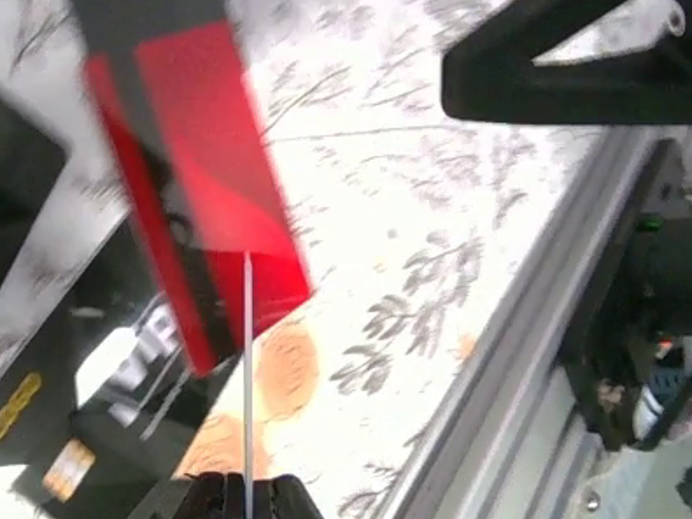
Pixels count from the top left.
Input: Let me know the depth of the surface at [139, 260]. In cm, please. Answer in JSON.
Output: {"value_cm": 18.4}
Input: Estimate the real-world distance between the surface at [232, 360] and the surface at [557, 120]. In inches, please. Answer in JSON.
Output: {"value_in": 4.1}
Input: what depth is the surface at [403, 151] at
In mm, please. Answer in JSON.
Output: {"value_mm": 280}
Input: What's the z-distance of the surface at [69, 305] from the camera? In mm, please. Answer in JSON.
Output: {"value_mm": 168}
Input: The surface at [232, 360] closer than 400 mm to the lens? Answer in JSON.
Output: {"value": true}
